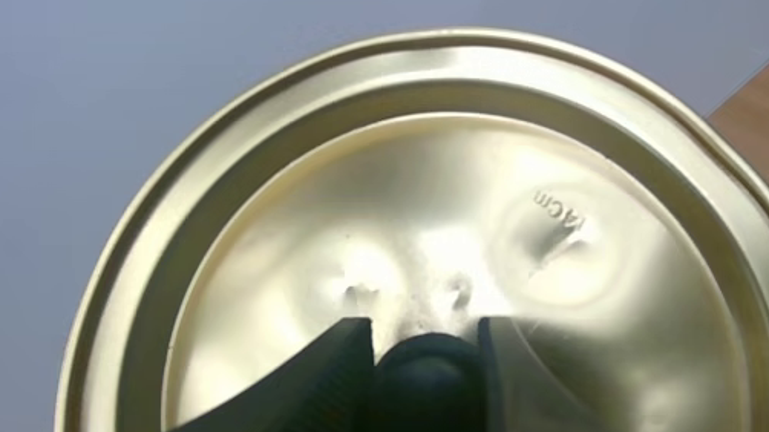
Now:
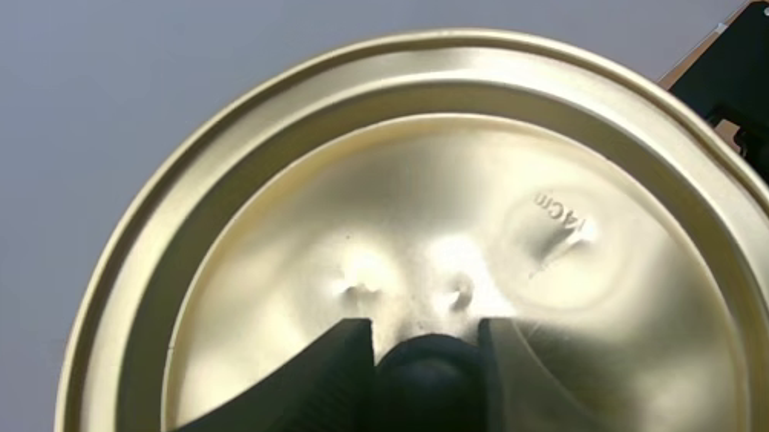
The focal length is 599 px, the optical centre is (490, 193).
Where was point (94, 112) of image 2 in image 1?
[159, 140]
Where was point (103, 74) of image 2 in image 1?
[170, 103]
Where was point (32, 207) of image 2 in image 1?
[98, 233]
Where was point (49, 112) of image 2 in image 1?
[118, 140]
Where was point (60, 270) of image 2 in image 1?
hidden
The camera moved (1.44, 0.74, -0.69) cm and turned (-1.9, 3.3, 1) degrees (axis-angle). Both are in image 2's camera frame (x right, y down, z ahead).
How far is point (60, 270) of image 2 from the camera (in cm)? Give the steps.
In image 1: hidden, so can't triangulate
Depth ≈ 35.2 cm
